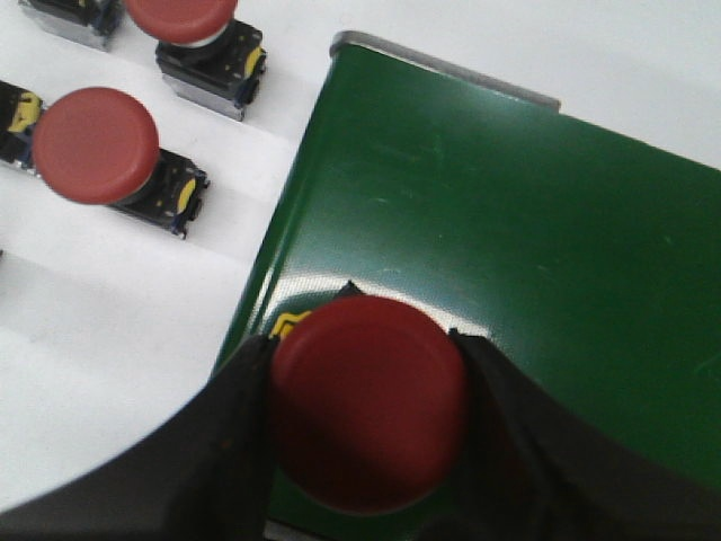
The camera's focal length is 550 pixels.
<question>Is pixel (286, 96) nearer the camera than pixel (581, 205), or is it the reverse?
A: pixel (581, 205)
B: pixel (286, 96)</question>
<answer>A</answer>
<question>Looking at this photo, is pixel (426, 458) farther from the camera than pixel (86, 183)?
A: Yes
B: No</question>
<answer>B</answer>
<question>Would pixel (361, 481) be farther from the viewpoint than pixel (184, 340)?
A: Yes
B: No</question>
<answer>B</answer>
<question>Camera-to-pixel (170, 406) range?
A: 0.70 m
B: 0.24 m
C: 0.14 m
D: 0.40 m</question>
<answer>B</answer>
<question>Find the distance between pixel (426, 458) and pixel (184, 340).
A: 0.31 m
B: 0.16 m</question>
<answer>B</answer>
